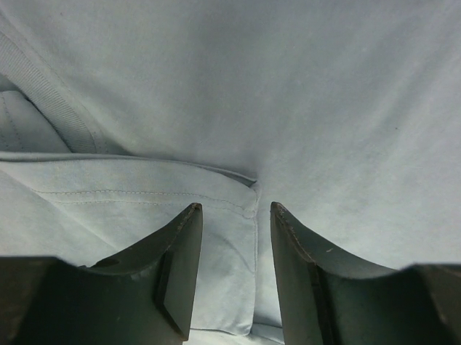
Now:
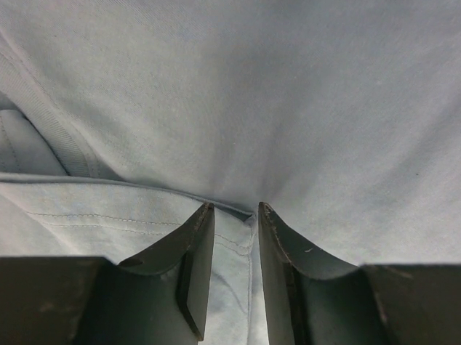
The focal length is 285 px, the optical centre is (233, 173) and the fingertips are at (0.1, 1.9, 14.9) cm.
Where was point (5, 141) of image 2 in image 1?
[9, 122]
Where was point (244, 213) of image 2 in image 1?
[249, 180]
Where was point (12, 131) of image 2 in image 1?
[16, 112]
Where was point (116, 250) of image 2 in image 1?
[129, 224]
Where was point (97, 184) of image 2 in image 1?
[109, 160]
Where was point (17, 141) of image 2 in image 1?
[21, 122]
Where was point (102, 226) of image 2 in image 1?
[114, 200]
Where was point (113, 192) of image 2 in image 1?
[125, 166]
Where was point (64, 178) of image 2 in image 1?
[75, 155]
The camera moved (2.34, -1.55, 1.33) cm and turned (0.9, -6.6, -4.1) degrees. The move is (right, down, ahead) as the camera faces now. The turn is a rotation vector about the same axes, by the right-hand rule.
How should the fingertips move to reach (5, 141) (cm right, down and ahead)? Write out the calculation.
Same point in image 1: (9, 122)
Lens distortion: small
With the camera's turn undone = (9, 122) rotated by (-0.9, 6.6, 4.1) degrees = (62, 117)
Parallax in x = 62 − 5 = 57 px
Pixels from centre = 62 − 233 = -171 px
Depth = (focal length × move right − pixels from centre × move ahead) / parallax = (285 × 2.34 − (-171) × 1.33) / 57 = (666.9 − (-227.43)) / 57 = 894.33 / 57 = 15.7 cm
Right of the camera ≈ -12.8 cm
Down from the camera ≈ -1.8 cm
Offset = (right, down, depth) − fingertips = (-12.8, -1.8, 15.7) − (0.1, 1.9, 14.9) = (-12.9, -3.7, 0.8) cm
Between the fingers? no
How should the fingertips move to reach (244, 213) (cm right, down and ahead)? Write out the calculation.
Same point in image 1: (249, 180)
Lens distortion: small
With the camera's turn undone = (249, 180) rotated by (-0.9, 6.6, 4.1) degrees = (282, 187)
Parallax in x = 282 − 244 = 38 px
Pixels from centre = 282 − 233 = 49 px
Depth = (focal length × move right − pixels from centre × move ahead) / parallax = (285 × 2.34 − 49 × 1.33) / 38 = (666.9 − 65.17) / 38 = 601.73 / 38 = 15.8 cm
Right of the camera = (x − centre x) × depth / focal length = (244 − 233) × 15.8 / 285 = 0.6 cm
Down from the camera = (y − centre y) × depth / focal length = (213 − 173) × 15.8 / 285 = 2.2 cm
Offset = (right, down, depth) − fingertips = (0.6, 2.2, 15.8) − (0.1, 1.9, 14.9) = (0.5, 0.3, 0.9) cm
Between the fingers? yes
